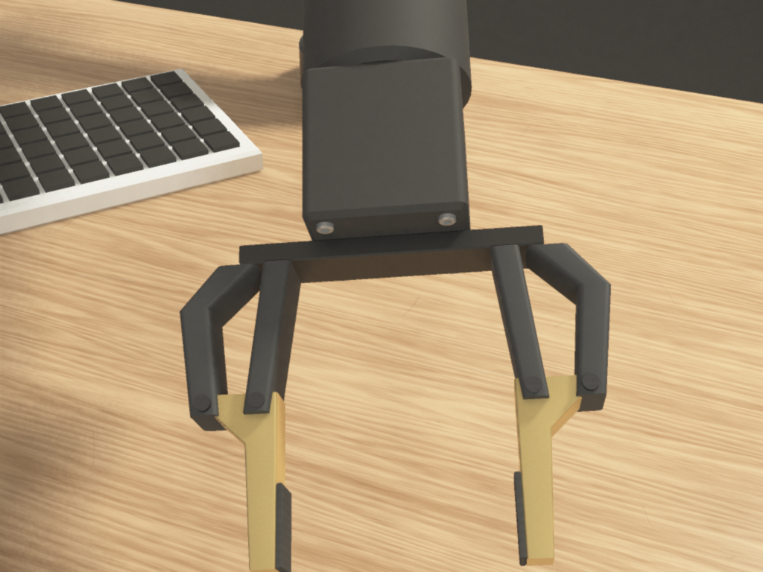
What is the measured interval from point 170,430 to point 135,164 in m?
0.202

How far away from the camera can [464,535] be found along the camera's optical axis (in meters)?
0.413

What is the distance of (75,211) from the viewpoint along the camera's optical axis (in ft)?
1.953

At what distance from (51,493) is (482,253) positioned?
214mm

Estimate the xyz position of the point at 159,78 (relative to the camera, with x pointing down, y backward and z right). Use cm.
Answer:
(-13.1, -70.4, -14.1)

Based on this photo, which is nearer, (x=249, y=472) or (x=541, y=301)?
(x=249, y=472)

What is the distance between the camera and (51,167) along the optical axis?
0.608m

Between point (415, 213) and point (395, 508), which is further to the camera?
point (395, 508)

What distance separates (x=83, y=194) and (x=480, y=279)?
0.711ft

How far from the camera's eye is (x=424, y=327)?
0.519m

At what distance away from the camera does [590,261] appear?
0.564 meters

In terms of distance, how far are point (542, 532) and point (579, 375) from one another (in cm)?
4.3

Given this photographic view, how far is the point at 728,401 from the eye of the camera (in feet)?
1.560

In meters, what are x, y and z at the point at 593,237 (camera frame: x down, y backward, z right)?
(-0.026, -0.583, 0.111)

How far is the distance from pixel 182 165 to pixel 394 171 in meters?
0.331

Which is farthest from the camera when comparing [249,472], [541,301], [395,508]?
[541,301]

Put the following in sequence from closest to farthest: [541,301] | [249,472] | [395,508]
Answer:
[249,472]
[395,508]
[541,301]

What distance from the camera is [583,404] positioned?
0.995ft

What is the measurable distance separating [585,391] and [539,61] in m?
2.446

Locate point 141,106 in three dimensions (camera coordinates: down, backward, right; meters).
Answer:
(-0.108, -0.671, -0.145)

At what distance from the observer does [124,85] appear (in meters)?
0.696

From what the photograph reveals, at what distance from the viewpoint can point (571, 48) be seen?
106.89 inches

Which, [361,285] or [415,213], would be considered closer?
[415,213]
